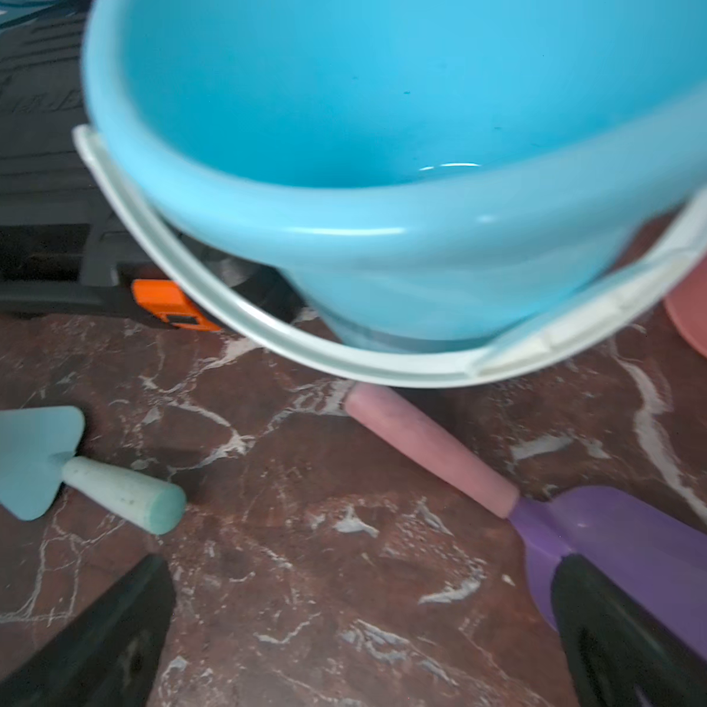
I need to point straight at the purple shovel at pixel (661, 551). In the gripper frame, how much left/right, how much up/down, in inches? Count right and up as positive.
[5.4, -2.8]
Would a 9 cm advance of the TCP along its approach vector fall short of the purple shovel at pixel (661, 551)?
no
